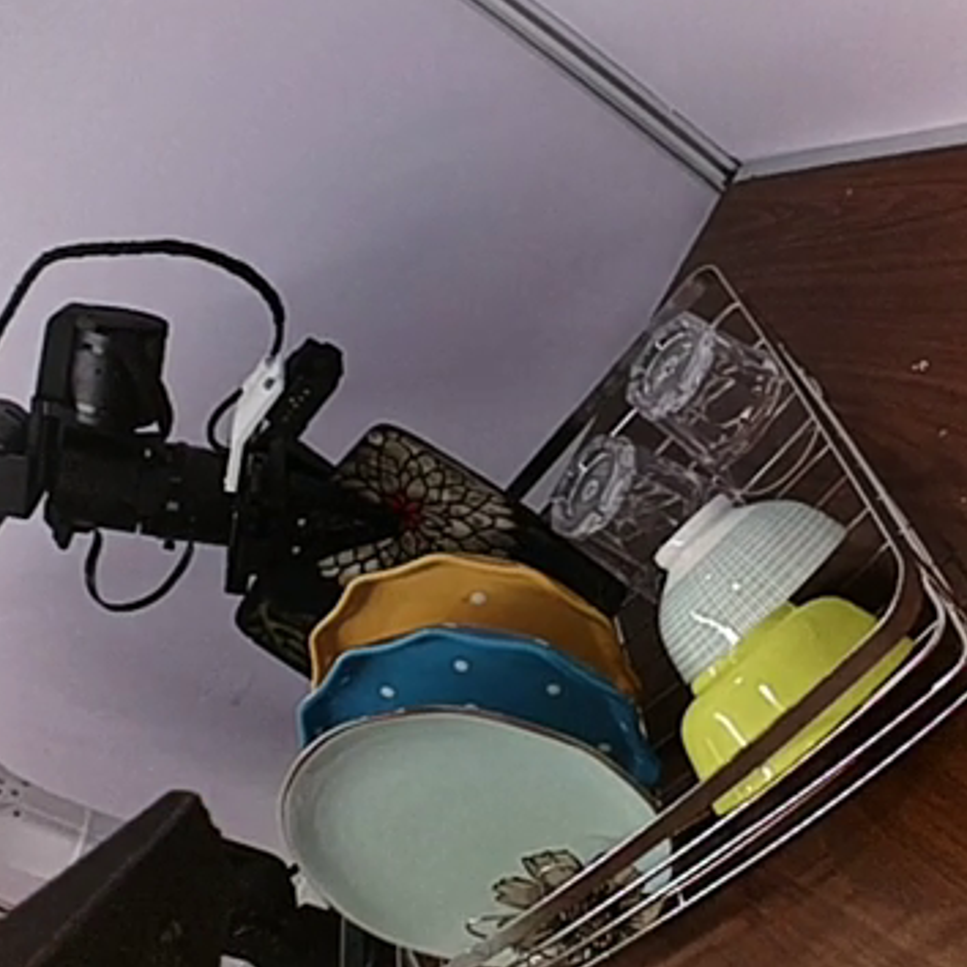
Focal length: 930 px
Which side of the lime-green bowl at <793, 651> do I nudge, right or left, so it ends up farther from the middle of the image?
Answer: left
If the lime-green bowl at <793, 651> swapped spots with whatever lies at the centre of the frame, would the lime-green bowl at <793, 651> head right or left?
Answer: left
